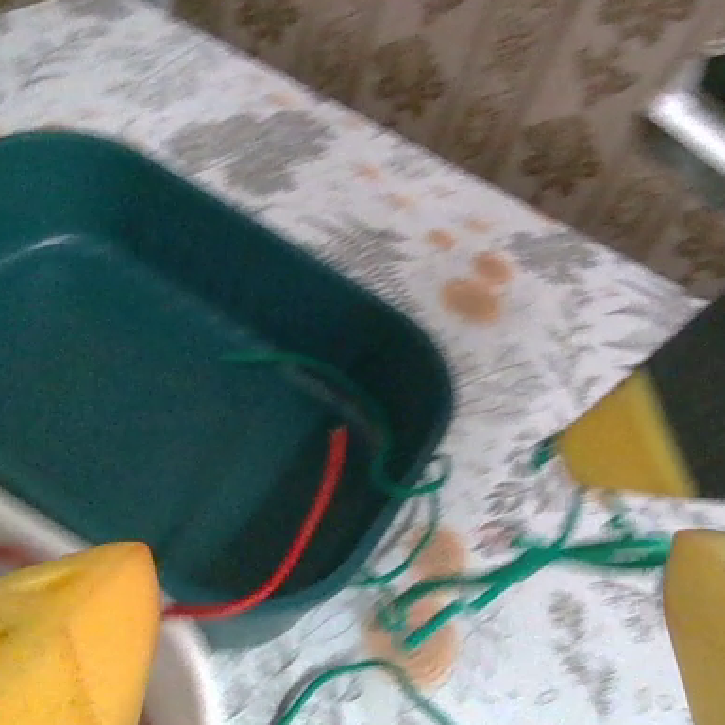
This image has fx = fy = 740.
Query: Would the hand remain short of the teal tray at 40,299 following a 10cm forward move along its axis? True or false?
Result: True
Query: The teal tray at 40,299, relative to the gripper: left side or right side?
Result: Left
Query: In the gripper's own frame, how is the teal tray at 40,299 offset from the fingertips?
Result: Left: 17.6cm, down: 8.1cm and forward: 25.1cm
